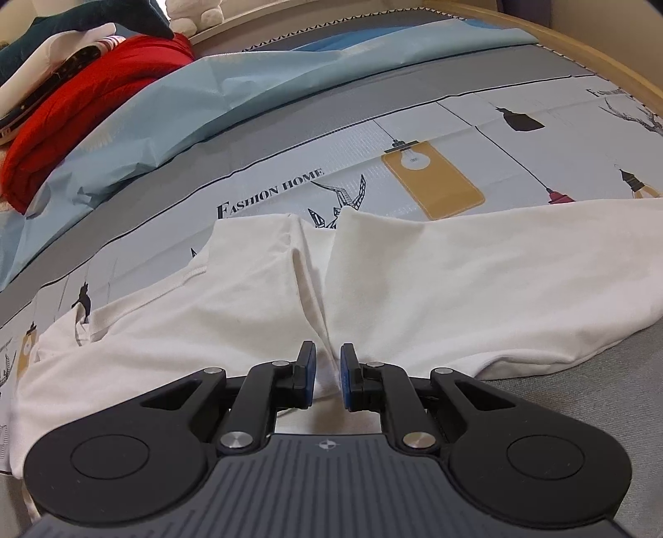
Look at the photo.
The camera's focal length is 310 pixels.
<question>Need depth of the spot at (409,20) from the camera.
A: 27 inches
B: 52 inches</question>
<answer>A</answer>
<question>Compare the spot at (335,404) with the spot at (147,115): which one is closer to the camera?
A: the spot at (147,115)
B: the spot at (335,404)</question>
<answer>B</answer>
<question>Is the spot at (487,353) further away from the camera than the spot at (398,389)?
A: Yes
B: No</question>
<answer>A</answer>
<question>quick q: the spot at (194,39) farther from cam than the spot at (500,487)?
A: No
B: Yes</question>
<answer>B</answer>
